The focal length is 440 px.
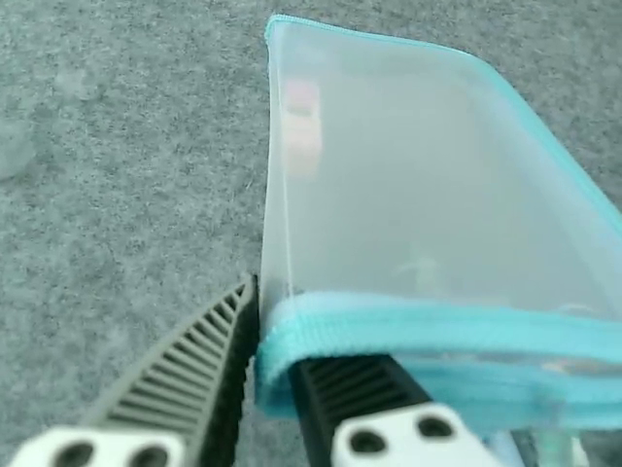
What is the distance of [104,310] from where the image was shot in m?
0.187

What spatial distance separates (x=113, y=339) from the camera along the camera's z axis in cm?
18.4

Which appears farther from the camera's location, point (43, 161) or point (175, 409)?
point (43, 161)

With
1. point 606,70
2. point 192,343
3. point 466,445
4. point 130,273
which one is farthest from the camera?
point 606,70

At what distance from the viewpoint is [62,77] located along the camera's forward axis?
0.731 ft

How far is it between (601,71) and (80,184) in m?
0.281

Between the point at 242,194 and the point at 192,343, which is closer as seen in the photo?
the point at 192,343

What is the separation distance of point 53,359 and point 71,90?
130mm

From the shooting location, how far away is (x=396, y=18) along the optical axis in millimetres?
256

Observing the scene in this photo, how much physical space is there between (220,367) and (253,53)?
0.628 ft

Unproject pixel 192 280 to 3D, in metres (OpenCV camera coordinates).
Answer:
(-0.051, 0.019, 0.194)

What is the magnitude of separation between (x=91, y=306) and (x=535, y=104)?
9.50 inches

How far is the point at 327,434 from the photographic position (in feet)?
0.252

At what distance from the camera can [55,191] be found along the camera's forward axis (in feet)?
0.667

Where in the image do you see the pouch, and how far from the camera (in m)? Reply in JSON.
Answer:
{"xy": [408, 195], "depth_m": 0.208}

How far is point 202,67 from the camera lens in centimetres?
23.1

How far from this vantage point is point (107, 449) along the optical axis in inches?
2.73

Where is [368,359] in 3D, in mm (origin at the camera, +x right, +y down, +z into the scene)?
(13, 26, 95)
